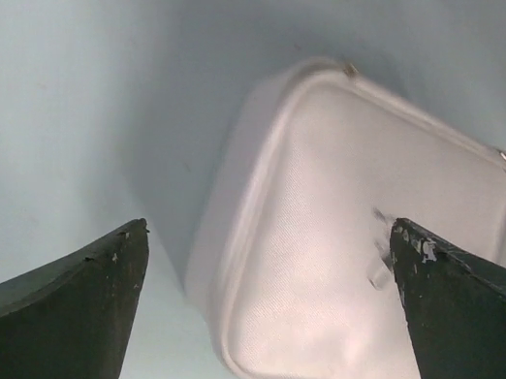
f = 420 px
How far is the case @ 291,285 from me, looking through this camera? Reply in plain English.

By my estimate, the case @ 291,285 is 28.8 centimetres from the camera.

do i go right to grab the case @ 291,285? Write 1 for yes and 0 for no.

1

